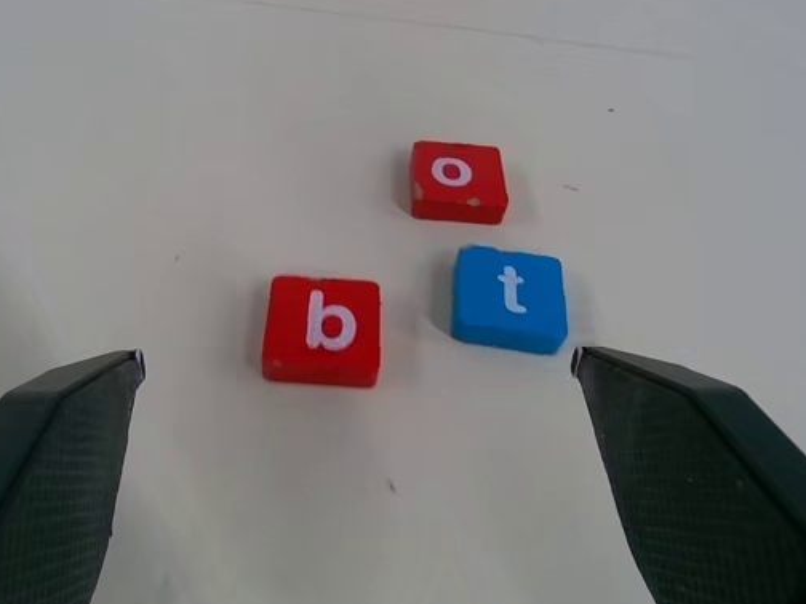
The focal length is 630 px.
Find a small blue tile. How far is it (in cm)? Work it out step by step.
Position in the image: (507, 293)
Opposite edges: (453, 291), (565, 308)
Size in the image = √((565 − 453)² + (308 − 291)²) = 113 px
Physical size ≈ 3.2 cm
Depth = focal length × physical size ÷ size in the image = 630 × 3.2 ÷ 113 = 17.8 cm
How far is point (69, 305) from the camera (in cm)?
18.9
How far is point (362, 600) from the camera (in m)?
0.146
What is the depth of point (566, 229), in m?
0.214
